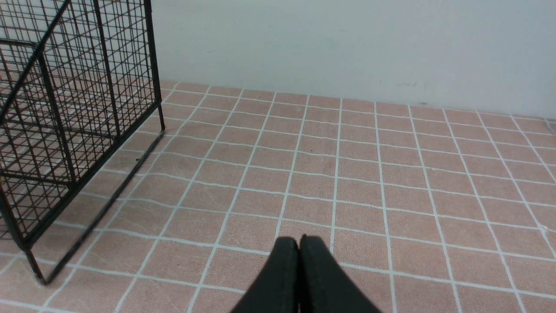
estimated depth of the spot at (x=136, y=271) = 327mm
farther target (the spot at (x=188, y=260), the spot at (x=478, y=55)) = the spot at (x=478, y=55)
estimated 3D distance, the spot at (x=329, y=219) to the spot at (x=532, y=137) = 314mm
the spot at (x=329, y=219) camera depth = 381mm
